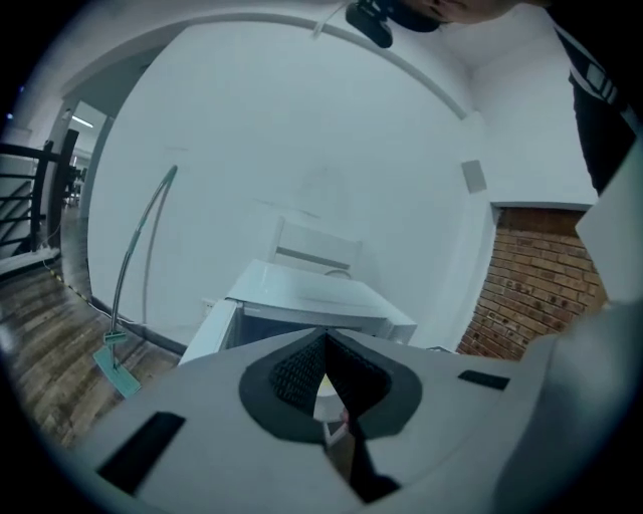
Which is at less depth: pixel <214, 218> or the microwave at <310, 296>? The microwave at <310, 296>.
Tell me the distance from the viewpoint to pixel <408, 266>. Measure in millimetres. 723 mm.
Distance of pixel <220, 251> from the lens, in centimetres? 51 cm.
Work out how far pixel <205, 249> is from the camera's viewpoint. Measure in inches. 19 in.
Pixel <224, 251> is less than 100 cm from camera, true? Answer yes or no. Yes.
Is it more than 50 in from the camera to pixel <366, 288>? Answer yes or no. No.
